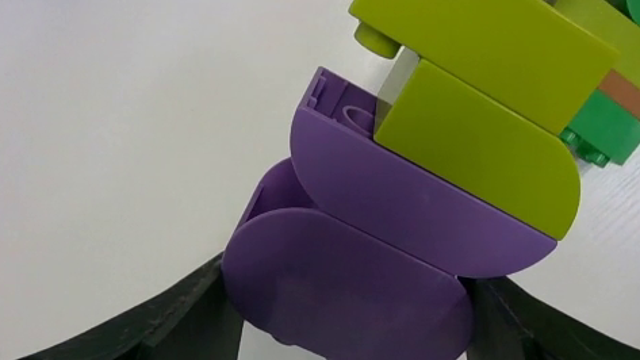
Compared with the spot now at the image centre, does the lime-green lego located at (x=448, y=129) slip out of the picture later or earlier when the camera turns left? -> earlier
Does the lime-green lego located at (x=448, y=129) lie within pixel columns width / 2 to width? -> yes
